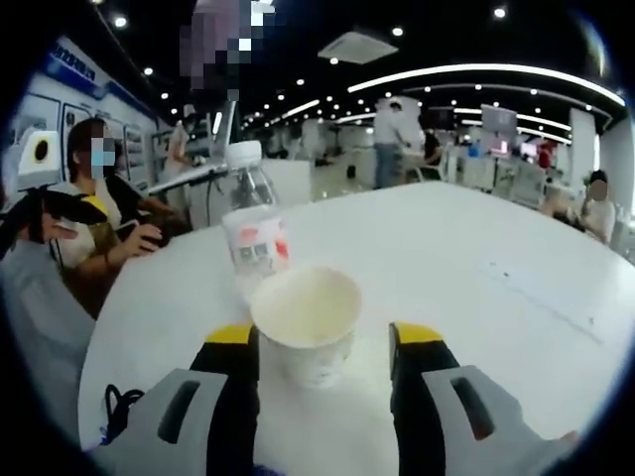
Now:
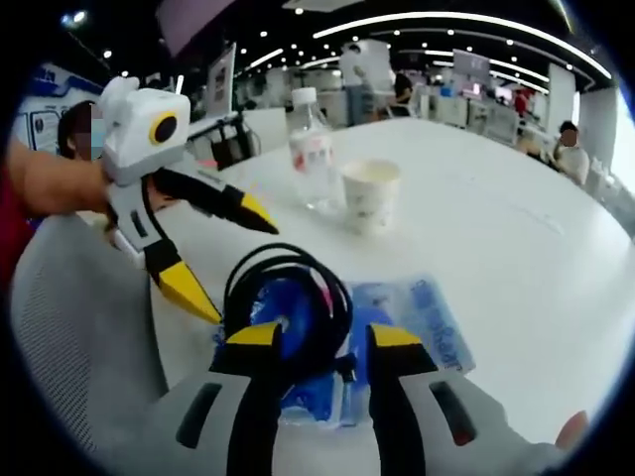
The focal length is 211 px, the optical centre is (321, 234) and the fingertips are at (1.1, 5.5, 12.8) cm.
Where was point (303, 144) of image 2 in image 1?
[232, 234]
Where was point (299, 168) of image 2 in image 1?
[234, 263]
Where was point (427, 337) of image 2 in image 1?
out of view
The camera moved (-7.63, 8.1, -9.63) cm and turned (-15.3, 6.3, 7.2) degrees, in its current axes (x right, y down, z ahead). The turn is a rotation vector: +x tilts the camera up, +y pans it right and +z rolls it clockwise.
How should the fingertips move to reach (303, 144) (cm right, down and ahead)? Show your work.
In image 1: (232, 234)
Lens distortion: small
Corrected for the turn = (232, 234) rotated by (15.3, -6.3, -7.2) degrees = (197, 189)
Disparity in x = 197 - 303 = -106 px
Pixels from centre = 197 - 321 = -124 px
Depth = (focal length × move right - pixels from centre × move ahead) / disparity = (211 × (-7.63) - (-124) × (-9.63)) / (-106) = (-1609.93 - 1194.12) / (-106) = -2804.05 / (-106) = 26.5 cm
Right of the camera ≈ -2.5 cm
Down from the camera ≈ -12.1 cm
Offset = (right, down, depth) - fingertips = (-2.5, -12.1, 26.5) - (1.1, 5.5, 12.8) = (-3.6, -17.6, 13.7) cm
Between the fingers? no
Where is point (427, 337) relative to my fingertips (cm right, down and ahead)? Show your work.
In image 1: out of view, so can't triangulate
Estimated depth ≈ 13.5 cm
Right of the camera ≈ 8.2 cm
Down from the camera ≈ 8.0 cm
Offset = (right, down, depth) - fingertips = (8.2, 8.0, 13.5) - (1.1, 5.5, 12.8) = (7.1, 2.5, 0.7) cm
Between the fingers? no
